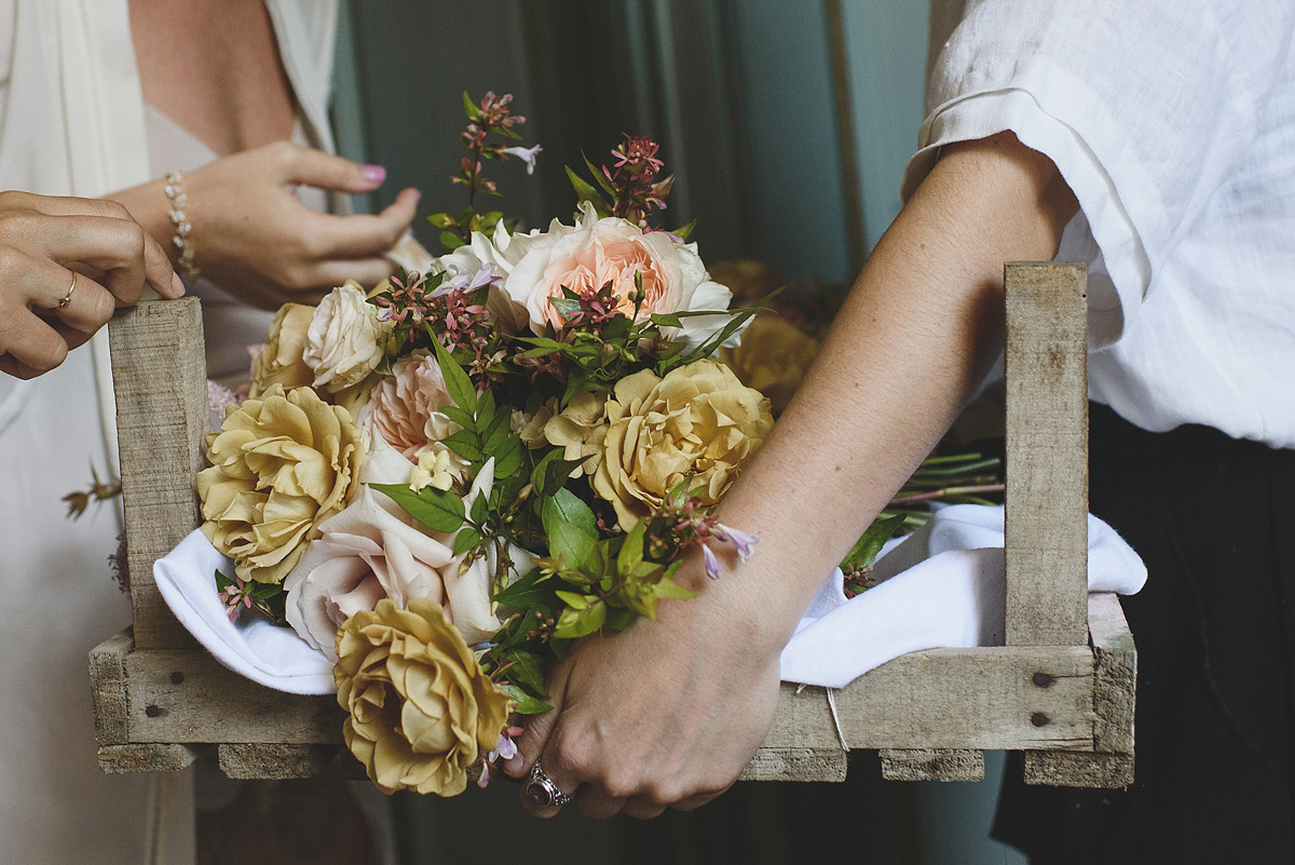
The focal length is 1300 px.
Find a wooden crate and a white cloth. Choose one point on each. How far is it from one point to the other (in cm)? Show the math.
Wooden crate: at (805, 737), depth ≈ 52.8 cm
White cloth: at (821, 645), depth ≈ 51.9 cm
Gap in the image plane ≈ 3.9 cm
Depth gap = 52.8 - 51.9 = 0.9 cm
Total distance = √(gap in the image plane² + depth gap²) = √(3.9² + 0.9²) = 4.0 cm
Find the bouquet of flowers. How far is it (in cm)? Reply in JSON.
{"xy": [487, 461], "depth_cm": 53.0}
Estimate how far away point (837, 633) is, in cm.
52.0
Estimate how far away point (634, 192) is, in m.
0.592
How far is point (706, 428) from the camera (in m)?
0.533
